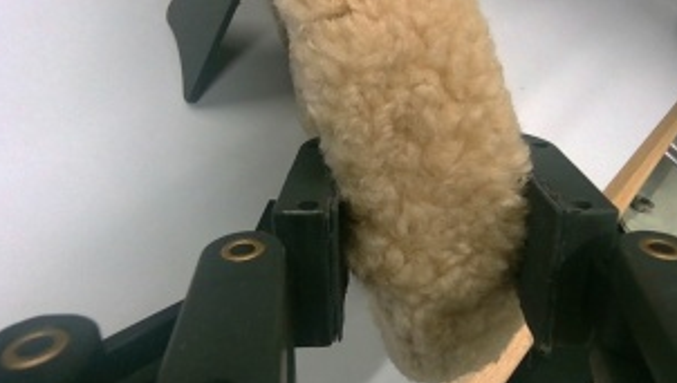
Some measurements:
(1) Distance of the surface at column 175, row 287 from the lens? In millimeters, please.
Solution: About 166 mm
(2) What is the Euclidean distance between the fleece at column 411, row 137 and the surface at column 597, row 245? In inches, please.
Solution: About 1.5 in
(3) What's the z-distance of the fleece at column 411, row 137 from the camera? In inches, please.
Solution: About 3.5 in
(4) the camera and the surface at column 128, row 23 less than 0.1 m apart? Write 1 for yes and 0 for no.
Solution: 0
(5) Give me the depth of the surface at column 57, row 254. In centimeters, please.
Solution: About 16.5 cm
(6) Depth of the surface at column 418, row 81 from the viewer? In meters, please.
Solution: About 0.087 m
